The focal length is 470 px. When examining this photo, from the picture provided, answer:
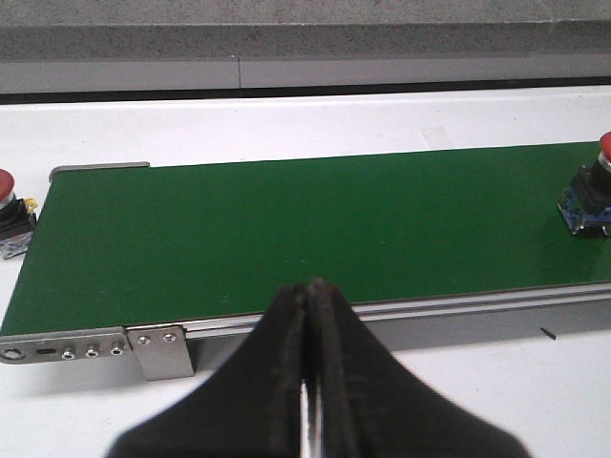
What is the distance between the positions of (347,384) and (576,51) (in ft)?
2.142

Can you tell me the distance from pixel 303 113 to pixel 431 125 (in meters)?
0.155

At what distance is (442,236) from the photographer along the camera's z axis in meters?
0.350

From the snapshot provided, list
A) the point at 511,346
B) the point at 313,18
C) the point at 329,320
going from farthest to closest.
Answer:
the point at 313,18 > the point at 511,346 > the point at 329,320

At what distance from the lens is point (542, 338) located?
1.218 ft

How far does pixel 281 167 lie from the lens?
40.0cm

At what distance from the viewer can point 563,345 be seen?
0.367 m

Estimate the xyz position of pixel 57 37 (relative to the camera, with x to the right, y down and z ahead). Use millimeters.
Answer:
(-265, -182, 503)

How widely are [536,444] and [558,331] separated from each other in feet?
0.317

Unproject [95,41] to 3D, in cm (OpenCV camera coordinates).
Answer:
(-22.8, -18.0, 51.1)

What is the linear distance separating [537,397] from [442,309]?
3.95 inches

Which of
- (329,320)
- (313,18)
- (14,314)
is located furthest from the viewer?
(313,18)

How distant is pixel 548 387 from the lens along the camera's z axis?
0.343 metres

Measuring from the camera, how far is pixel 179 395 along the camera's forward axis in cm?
33.0

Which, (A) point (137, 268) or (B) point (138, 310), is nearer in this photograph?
(B) point (138, 310)

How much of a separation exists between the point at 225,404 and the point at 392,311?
0.847ft

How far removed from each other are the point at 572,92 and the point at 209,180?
50.6cm

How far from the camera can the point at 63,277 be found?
12.34 inches

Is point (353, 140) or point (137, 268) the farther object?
point (353, 140)

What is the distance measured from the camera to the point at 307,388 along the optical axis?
0.107m

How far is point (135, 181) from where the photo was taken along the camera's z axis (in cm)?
38.0

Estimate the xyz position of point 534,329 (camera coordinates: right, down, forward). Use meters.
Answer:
(0.182, 0.097, 0.376)
